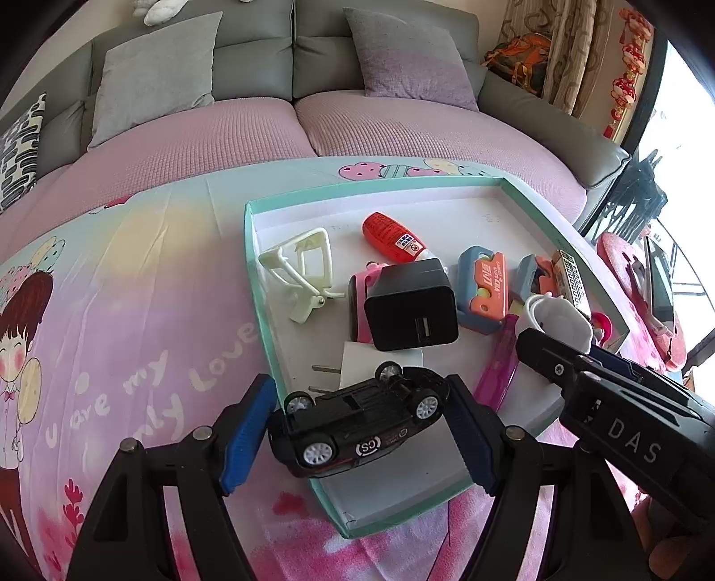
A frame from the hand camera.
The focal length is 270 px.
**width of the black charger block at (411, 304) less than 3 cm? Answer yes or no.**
no

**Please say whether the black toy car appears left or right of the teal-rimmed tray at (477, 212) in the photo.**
left

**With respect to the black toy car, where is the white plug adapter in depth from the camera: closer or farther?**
farther

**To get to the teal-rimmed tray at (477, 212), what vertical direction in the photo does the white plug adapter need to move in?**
up

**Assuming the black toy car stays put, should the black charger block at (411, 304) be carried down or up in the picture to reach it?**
down

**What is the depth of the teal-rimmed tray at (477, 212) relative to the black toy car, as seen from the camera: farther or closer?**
farther

